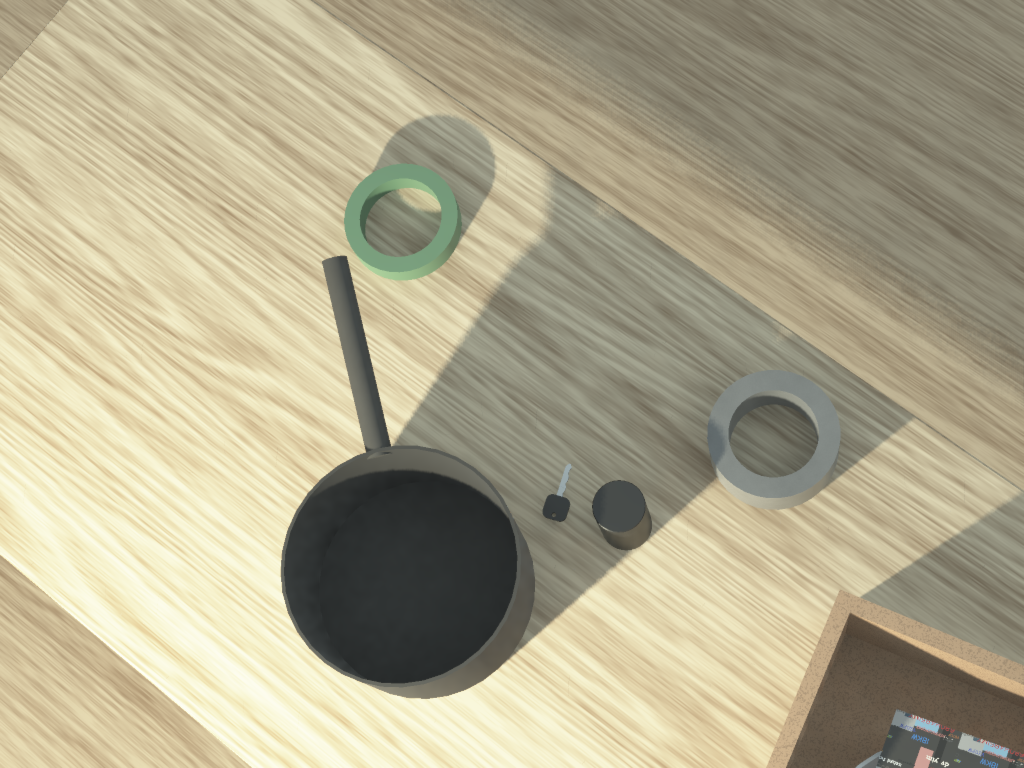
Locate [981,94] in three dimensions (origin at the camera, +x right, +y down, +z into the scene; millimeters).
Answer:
(634, -391, 2573)

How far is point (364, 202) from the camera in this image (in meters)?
1.744

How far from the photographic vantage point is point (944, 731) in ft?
4.891

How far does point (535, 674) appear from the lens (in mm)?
1631

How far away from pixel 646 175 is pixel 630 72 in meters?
0.156

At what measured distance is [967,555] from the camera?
1.607 metres

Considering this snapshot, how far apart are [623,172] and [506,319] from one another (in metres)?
0.937

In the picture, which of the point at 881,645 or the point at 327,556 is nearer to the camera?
the point at 881,645

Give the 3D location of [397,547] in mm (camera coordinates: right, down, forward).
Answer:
(-101, 144, 1673)

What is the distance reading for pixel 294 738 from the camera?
1.645m

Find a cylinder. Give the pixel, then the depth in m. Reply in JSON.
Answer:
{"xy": [622, 515], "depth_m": 1.574}

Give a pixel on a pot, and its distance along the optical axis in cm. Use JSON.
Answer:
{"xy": [403, 552], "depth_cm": 167.1}

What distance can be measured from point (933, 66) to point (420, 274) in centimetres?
113.1

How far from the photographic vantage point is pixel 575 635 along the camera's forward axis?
64.37 inches

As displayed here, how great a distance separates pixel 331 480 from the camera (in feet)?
5.227

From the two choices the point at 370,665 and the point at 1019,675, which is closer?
the point at 1019,675

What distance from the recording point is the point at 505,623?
153.5 centimetres

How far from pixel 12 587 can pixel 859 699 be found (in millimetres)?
1383

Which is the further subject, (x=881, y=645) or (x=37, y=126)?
(x=37, y=126)
